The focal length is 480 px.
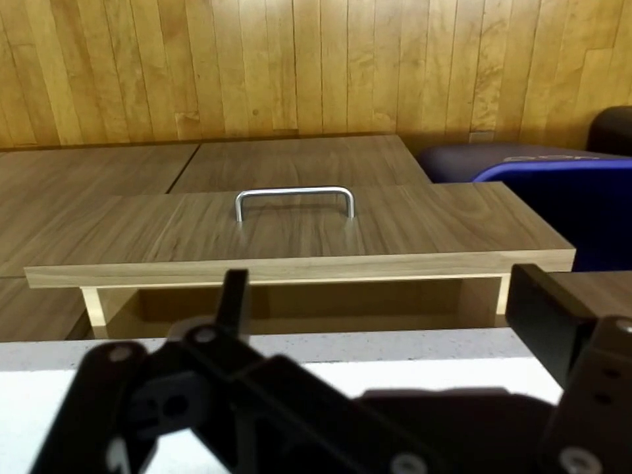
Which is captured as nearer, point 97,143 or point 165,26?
point 165,26

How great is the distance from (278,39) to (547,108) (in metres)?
0.639

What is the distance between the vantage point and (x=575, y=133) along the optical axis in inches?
46.10

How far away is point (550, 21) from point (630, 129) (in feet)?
0.936

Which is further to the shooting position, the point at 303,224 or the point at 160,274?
the point at 303,224

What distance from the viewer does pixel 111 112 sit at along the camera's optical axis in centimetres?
110.7

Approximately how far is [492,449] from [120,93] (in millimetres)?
1177

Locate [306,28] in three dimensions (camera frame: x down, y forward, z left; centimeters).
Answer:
(-45.5, 104.5, 2.2)

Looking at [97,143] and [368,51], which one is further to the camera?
[97,143]

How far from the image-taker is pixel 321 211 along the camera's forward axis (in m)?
0.460

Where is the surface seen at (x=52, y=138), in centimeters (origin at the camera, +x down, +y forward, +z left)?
(-23.9, 112.8, 63.9)

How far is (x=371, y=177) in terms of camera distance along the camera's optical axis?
2.686 ft

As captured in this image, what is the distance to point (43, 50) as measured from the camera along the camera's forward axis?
1.042m

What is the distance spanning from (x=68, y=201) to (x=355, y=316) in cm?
52.9

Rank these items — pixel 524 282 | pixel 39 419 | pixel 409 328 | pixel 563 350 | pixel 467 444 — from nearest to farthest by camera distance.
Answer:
1. pixel 467 444
2. pixel 563 350
3. pixel 524 282
4. pixel 39 419
5. pixel 409 328

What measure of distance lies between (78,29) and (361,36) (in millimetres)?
623

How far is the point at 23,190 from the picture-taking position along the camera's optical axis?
812 mm

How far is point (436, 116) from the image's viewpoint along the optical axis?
1.140 meters

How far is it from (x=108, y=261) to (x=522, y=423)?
14.19 inches

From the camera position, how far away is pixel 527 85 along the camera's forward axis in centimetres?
111.6

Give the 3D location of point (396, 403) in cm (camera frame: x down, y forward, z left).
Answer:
(3.1, 9.2, -1.5)

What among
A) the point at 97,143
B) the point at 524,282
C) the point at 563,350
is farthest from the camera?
the point at 97,143

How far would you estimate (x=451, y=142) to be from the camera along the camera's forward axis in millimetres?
1170
